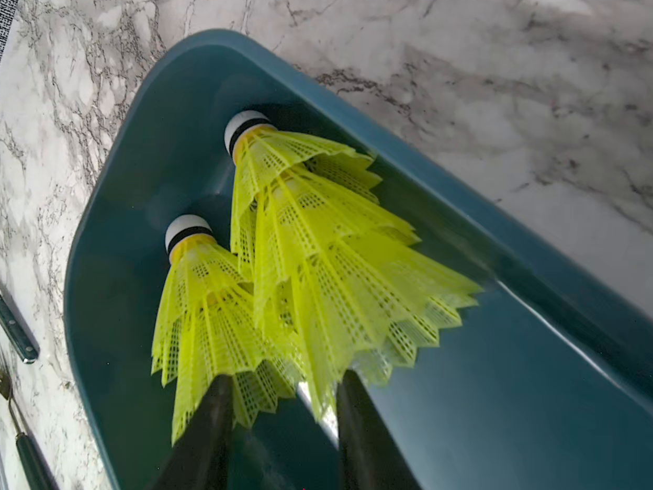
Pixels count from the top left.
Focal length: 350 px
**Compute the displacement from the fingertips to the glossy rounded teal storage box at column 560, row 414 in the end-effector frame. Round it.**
Right 9 cm, down 2 cm, forward 1 cm

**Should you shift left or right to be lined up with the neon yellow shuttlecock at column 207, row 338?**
Left

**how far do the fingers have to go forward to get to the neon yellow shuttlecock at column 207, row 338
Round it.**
3 cm

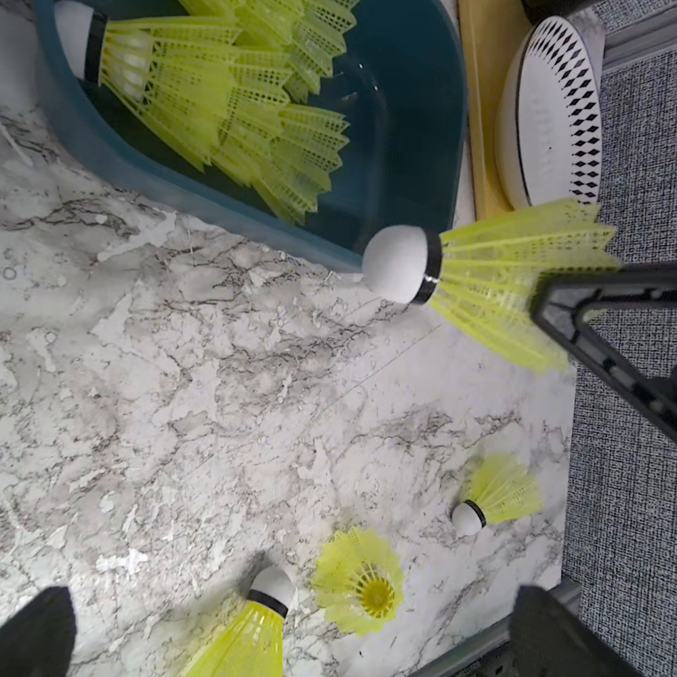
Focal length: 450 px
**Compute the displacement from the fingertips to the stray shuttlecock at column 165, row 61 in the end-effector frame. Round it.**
Left 5 cm, up 10 cm, forward 16 cm

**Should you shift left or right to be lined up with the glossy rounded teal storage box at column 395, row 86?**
Right

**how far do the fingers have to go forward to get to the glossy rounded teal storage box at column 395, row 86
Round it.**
29 cm

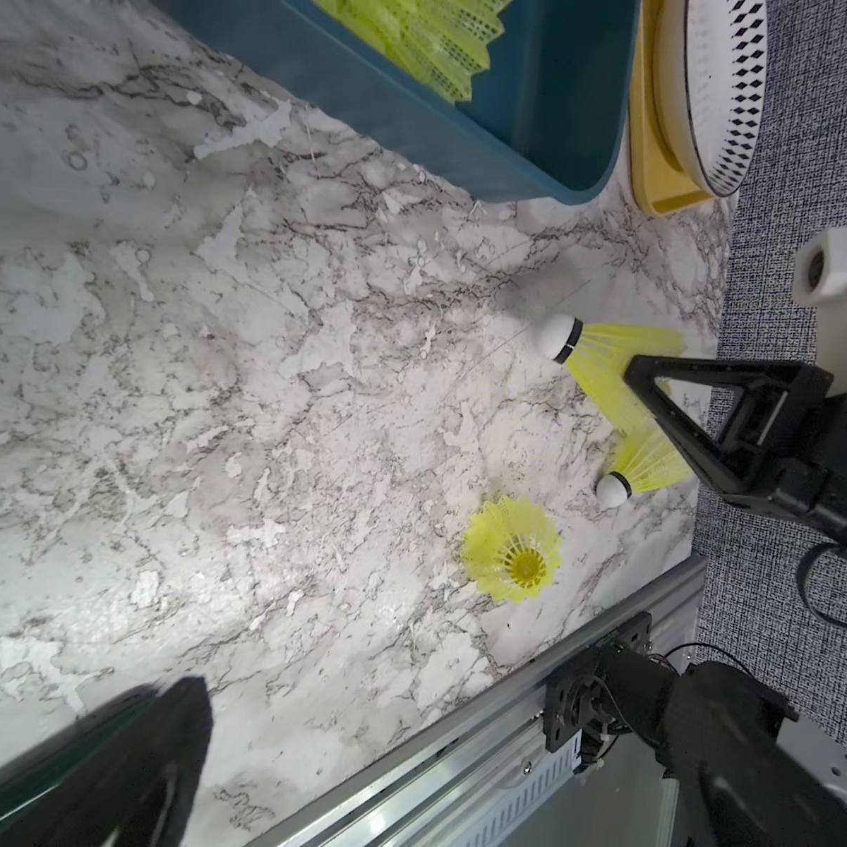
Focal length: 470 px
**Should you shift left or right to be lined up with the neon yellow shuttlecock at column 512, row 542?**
Right

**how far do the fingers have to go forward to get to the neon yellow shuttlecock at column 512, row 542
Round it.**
19 cm

